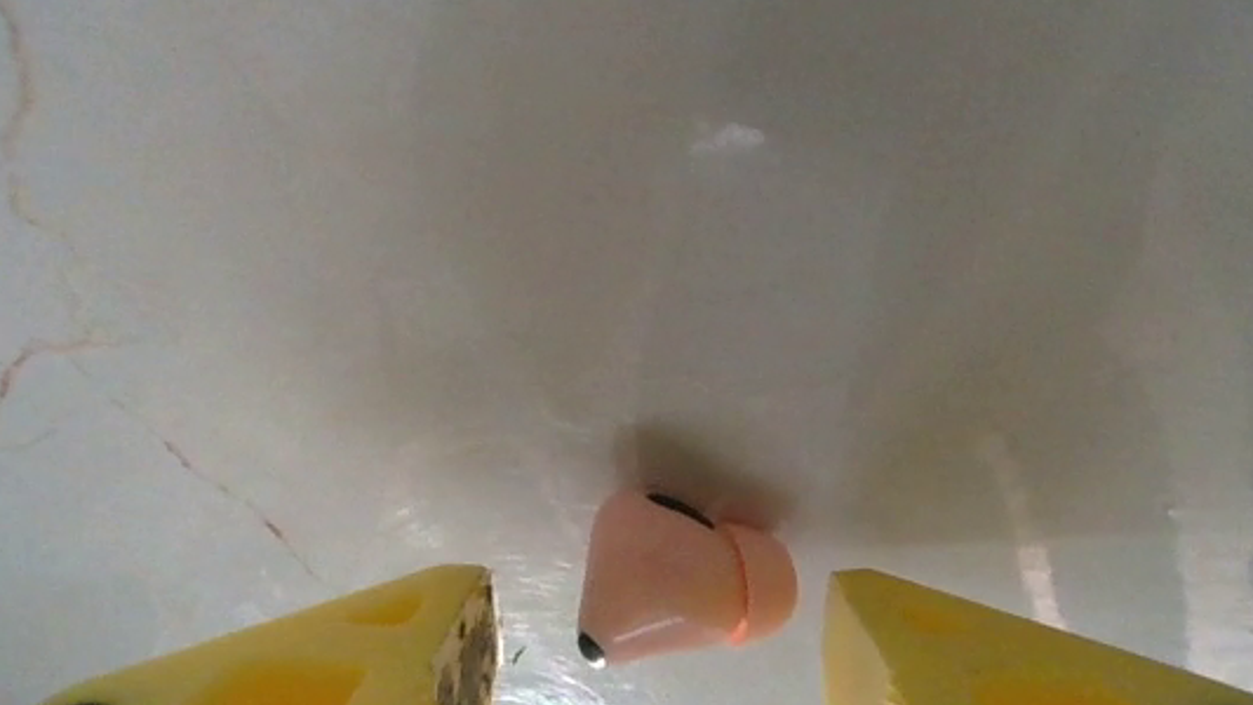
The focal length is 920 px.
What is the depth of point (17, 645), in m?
0.16
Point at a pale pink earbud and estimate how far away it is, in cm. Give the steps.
Location: (680, 579)
Opposite edges: (586, 578), (795, 578)
Size in pixels = 795 - 586 = 209 px
Physical size ≈ 2.1 cm
Distance = focal length · physical size / size in pixels = 920 · 2.1 / 209 = 9.2 cm
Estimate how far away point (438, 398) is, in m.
0.09
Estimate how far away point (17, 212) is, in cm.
8.3
